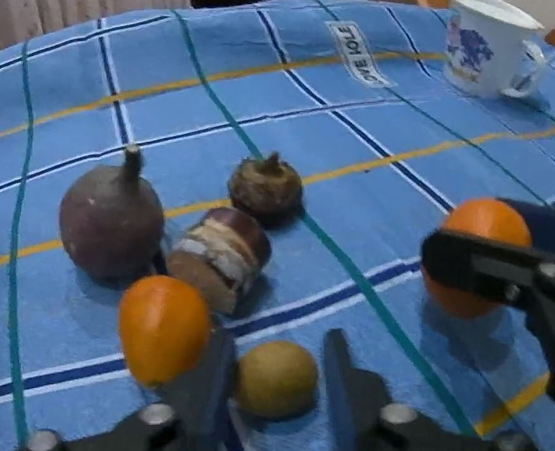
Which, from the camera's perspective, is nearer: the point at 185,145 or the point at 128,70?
the point at 185,145

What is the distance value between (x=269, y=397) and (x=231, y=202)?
0.380ft

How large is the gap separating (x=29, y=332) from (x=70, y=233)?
0.050 m

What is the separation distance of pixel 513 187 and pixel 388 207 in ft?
0.319

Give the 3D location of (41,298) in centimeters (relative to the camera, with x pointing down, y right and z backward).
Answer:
(3.3, -11.0, -15.4)

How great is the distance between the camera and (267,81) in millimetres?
317

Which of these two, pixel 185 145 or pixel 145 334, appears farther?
pixel 185 145

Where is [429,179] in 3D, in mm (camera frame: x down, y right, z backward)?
(-29, 92, -222)

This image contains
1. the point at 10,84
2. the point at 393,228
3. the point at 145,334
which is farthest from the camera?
the point at 10,84

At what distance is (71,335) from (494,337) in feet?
0.595

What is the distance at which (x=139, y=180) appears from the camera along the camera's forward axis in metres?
0.156

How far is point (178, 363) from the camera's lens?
11.7cm

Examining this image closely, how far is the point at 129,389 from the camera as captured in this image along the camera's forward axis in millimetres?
126

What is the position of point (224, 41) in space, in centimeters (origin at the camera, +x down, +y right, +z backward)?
(-16.7, -4.8, -32.1)

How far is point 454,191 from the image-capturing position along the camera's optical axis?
8.40 inches

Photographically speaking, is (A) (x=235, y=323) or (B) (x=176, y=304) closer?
(B) (x=176, y=304)

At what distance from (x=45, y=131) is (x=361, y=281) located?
26.6 cm

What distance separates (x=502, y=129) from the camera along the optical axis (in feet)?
0.936

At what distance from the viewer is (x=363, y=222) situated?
19.5 centimetres

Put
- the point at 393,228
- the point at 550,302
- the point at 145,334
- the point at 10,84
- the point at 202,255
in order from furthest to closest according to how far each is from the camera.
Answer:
the point at 10,84 → the point at 393,228 → the point at 202,255 → the point at 145,334 → the point at 550,302

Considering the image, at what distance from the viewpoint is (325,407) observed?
0.125m

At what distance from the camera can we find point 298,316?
0.505 ft

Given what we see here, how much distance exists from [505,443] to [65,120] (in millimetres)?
334
